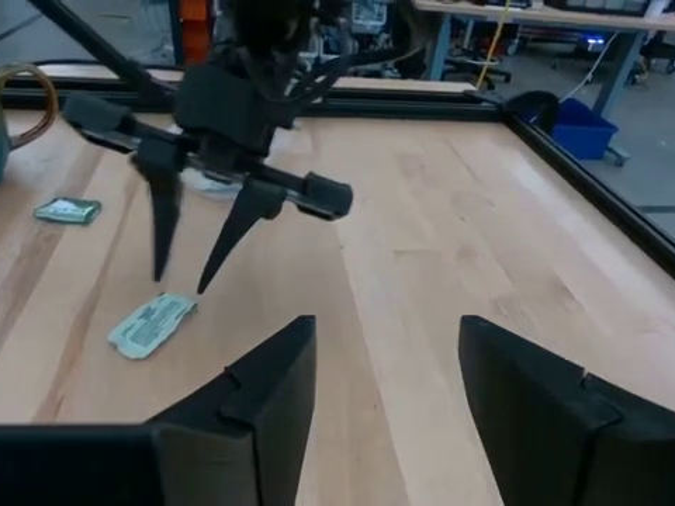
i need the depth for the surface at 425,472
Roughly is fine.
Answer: About 25 centimeters
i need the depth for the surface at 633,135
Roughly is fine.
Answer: About 294 centimeters
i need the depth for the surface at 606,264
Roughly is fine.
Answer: About 42 centimeters
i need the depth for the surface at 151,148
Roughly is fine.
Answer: About 27 centimeters
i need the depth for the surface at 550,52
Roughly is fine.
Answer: About 422 centimeters
